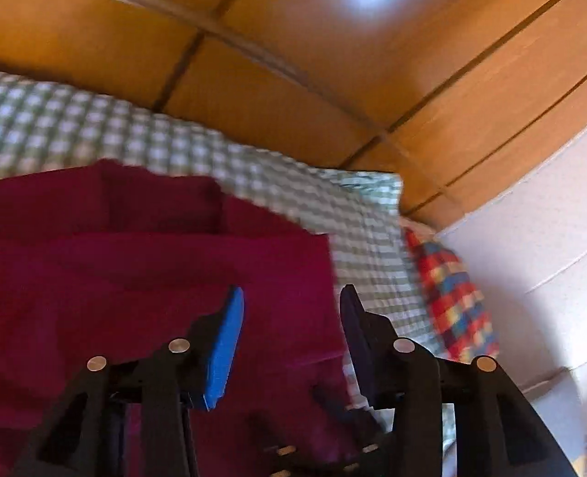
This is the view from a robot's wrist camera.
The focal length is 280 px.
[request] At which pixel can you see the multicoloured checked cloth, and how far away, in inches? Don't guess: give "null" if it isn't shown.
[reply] <454, 302>, 22.8 inches
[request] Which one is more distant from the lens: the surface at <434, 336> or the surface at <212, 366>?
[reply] The surface at <434, 336>
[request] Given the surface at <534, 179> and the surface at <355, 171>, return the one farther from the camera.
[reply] The surface at <534, 179>
